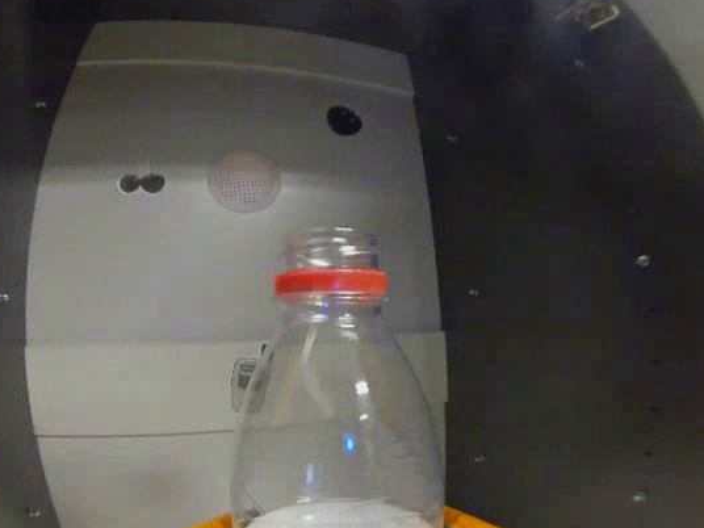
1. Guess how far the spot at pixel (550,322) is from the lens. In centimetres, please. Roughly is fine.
around 27 cm
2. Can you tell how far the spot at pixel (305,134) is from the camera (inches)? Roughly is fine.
around 14 in
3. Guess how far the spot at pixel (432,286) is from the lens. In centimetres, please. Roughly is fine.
around 39 cm
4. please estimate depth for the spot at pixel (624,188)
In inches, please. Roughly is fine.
around 8 in
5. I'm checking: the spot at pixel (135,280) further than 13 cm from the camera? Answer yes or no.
yes
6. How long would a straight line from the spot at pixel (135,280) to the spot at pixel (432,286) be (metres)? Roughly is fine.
around 0.26 m
